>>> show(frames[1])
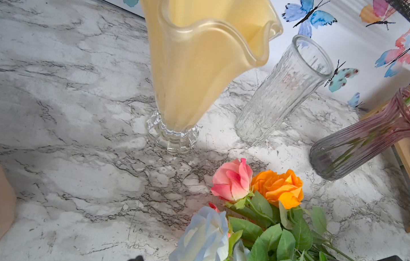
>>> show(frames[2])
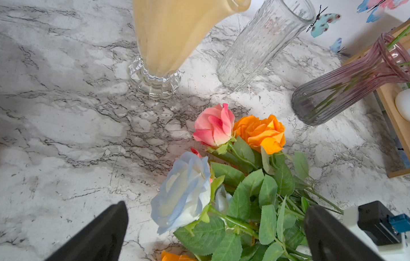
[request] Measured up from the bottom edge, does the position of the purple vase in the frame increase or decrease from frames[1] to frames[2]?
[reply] increase
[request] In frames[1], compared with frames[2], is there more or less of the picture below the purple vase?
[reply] less
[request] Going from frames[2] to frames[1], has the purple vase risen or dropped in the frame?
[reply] dropped
